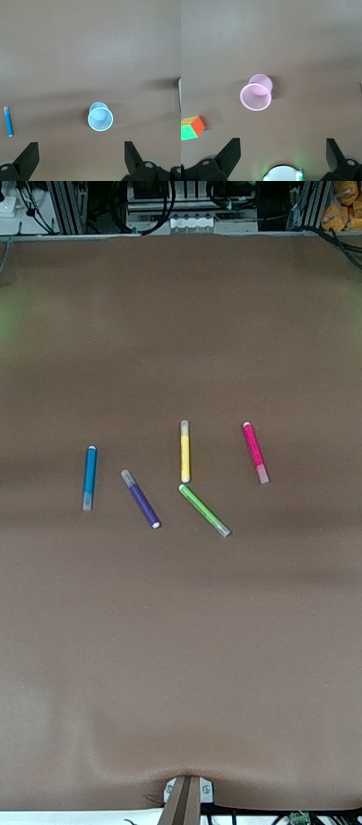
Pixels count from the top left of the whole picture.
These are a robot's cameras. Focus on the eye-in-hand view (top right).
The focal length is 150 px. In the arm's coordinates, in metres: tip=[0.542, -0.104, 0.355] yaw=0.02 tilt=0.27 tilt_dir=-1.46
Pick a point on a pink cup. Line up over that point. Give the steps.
Pink cup: pixel (256, 99)
Where the gripper would land: (286, 73)
Error right in the image ≈ -0.108 m
Error up in the image ≈ -0.082 m
Image right, in the arm's axes = (cos(yaw), sin(yaw)) = (cos(0.02), sin(0.02)) = (1.000, 0.020)
Image up, in the arm's axes = (-sin(yaw), cos(yaw)) = (-0.020, 1.000)
Move = error right * image right + error up * image up = -0.108 * (1.000, 0.020) + (-0.082) * (-0.020, 1.000) = (-0.106, -0.084) m
Goal = tip + move = (0.542, -0.104) + (-0.106, -0.084) = (0.436, -0.188) m
Length of the move = sqrt((-0.106)^2 + (-0.084)^2) = 0.135 m
Lined up already (within 0.02 m)? 0.135 >= 0.02, so no
